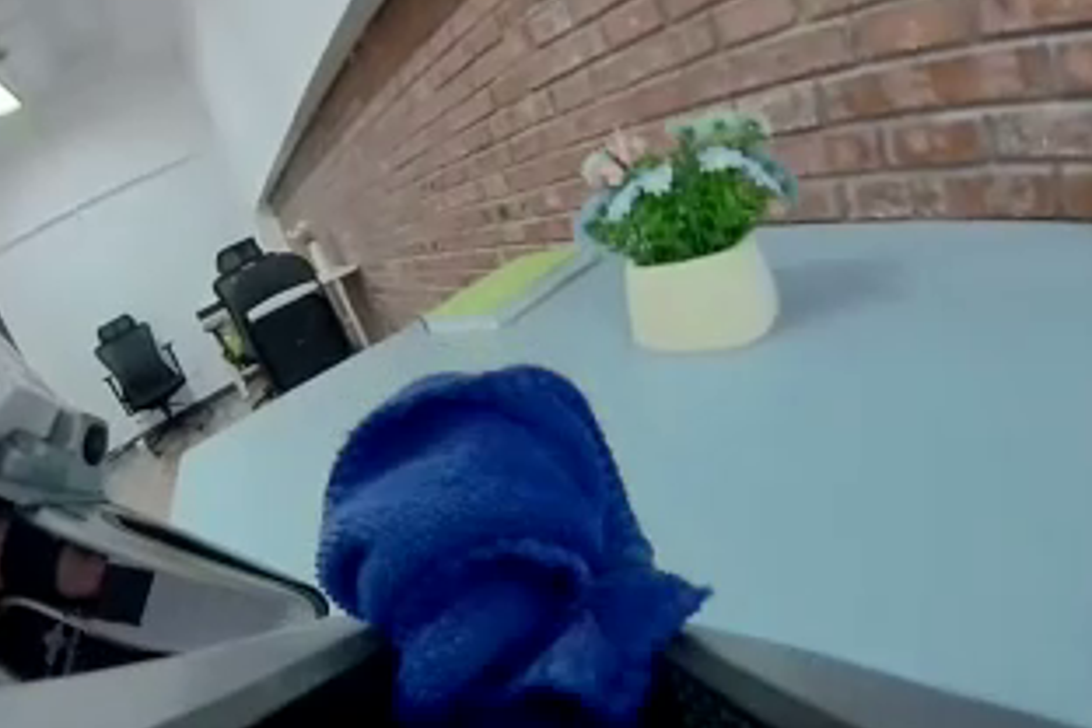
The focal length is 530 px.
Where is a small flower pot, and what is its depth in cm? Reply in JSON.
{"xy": [701, 306], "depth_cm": 40.5}
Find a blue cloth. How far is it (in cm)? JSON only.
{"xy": [481, 537], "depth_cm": 9.0}
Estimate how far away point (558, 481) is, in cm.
10.1
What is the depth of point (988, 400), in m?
0.241
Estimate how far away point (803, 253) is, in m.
0.537
